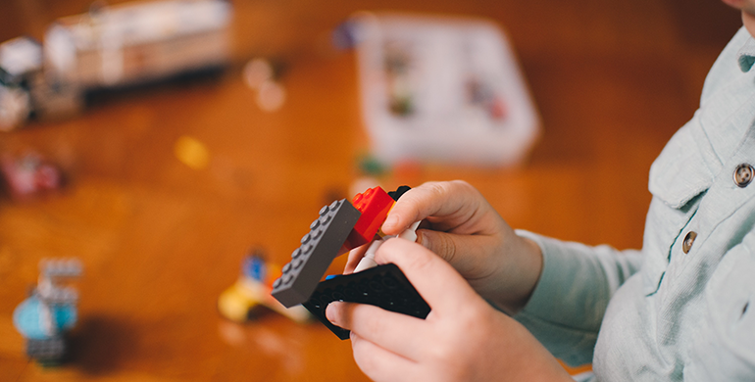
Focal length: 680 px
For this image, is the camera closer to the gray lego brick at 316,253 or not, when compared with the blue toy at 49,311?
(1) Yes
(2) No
1
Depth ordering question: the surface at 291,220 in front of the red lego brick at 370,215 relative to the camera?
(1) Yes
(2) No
2
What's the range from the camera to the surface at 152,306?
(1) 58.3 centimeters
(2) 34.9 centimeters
1
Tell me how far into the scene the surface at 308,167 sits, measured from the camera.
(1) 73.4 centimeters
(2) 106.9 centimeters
1
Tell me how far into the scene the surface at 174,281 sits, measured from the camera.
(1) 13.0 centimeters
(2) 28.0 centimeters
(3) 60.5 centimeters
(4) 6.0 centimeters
3
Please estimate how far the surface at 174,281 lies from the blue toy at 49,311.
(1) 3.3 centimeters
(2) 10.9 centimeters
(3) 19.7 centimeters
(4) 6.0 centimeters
2
